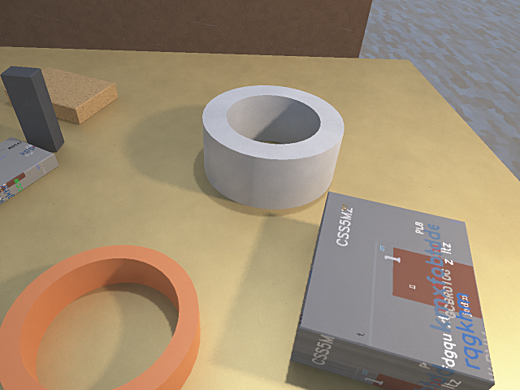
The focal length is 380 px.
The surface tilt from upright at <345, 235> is 90°.
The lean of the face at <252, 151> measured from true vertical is 89°.
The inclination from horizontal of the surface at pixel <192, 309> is 0°.
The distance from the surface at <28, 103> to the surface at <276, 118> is 0.204 meters.
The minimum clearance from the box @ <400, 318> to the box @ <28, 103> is 0.234 meters.
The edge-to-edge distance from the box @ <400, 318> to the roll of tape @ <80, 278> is 0.050 meters.
